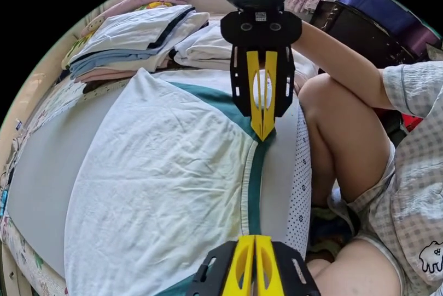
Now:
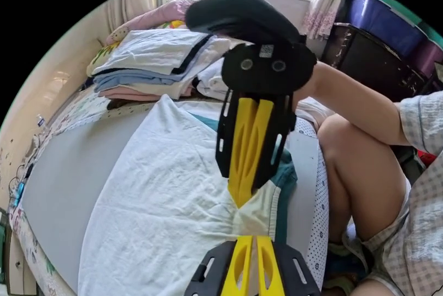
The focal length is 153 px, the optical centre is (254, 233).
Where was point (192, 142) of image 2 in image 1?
[168, 106]
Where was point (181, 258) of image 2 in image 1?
[161, 216]
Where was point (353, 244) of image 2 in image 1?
[338, 206]
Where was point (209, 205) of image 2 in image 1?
[186, 162]
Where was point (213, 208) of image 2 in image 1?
[191, 164]
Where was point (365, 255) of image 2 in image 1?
[350, 217]
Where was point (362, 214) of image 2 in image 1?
[346, 174]
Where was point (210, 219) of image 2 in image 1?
[188, 174]
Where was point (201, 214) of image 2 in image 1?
[179, 171]
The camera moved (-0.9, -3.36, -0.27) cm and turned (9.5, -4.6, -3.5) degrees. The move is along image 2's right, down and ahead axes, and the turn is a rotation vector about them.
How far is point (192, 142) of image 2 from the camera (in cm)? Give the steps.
Match in image 1: (168, 106)
Lens distortion: too large to triangulate
Estimated depth ≈ 25.4 cm
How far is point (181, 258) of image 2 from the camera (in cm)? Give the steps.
Match in image 1: (161, 216)
Lens distortion: too large to triangulate
Estimated depth ≈ 20.7 cm
